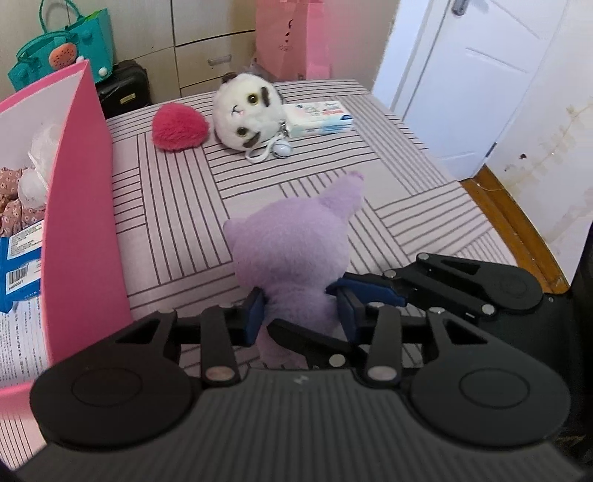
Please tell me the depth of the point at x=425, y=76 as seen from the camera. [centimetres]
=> 59.9 centimeters
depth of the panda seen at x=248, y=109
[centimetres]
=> 22.8 centimeters
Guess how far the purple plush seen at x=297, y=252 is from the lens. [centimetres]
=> 14.0 centimeters
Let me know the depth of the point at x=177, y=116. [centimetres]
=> 24.3 centimeters
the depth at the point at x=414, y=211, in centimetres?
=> 26.6 centimeters
